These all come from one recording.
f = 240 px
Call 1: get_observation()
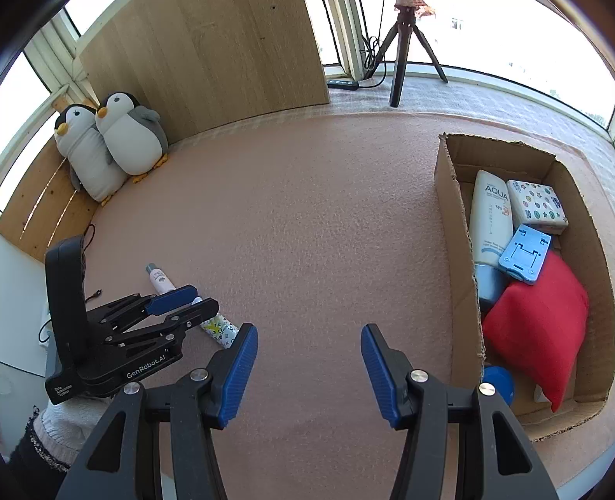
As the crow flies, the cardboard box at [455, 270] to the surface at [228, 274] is 21.5cm.
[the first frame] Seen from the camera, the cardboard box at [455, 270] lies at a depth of 16.6cm.
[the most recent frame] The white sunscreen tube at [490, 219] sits 16.1cm from the camera.
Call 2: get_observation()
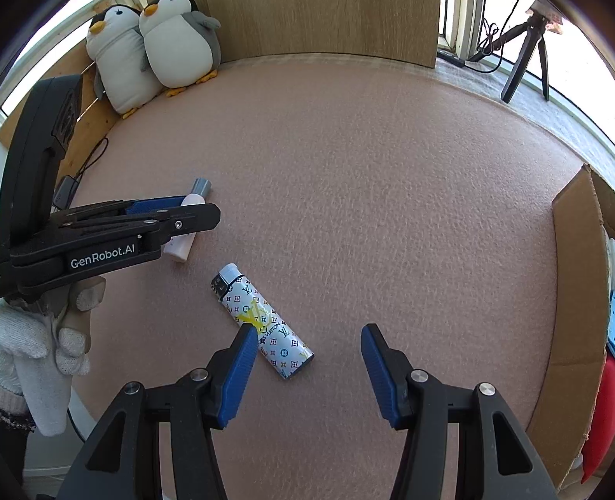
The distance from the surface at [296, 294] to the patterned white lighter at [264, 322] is 2.6cm.
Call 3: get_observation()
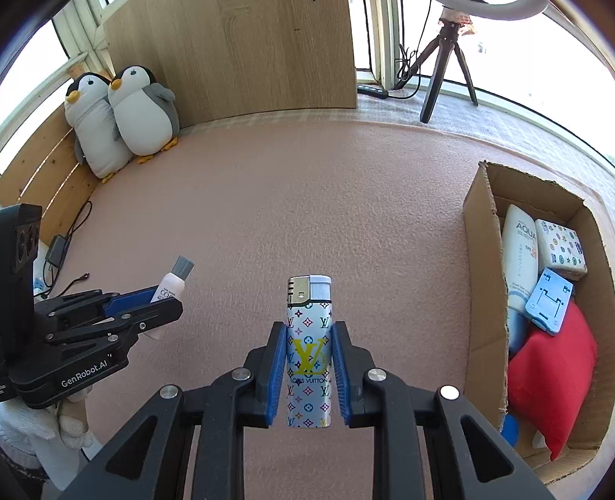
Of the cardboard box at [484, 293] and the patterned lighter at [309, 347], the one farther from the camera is the cardboard box.
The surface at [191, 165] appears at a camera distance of 33.8cm.
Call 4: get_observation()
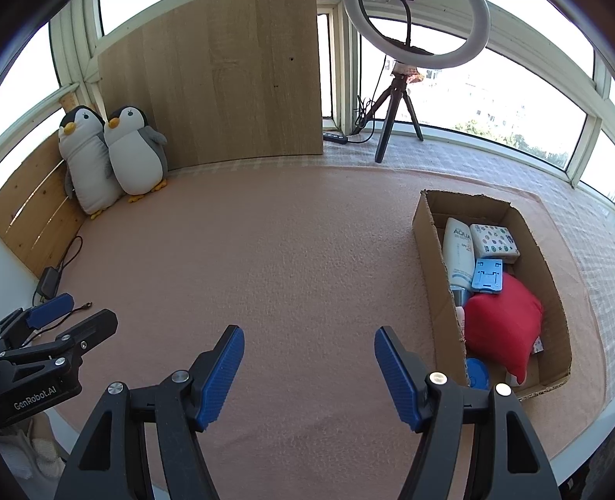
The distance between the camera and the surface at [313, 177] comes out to 40.8cm.
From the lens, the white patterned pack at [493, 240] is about 24.8cm away.
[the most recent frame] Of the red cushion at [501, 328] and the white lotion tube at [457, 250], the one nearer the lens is the red cushion.
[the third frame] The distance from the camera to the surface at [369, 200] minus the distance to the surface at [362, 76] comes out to -16.0cm.
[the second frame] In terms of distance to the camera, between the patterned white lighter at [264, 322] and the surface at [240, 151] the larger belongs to the surface at [240, 151].
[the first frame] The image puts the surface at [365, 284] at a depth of 20.2cm.
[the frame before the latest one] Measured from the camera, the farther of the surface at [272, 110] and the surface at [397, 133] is the surface at [272, 110].
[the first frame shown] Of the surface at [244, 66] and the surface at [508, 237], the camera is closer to the surface at [508, 237].
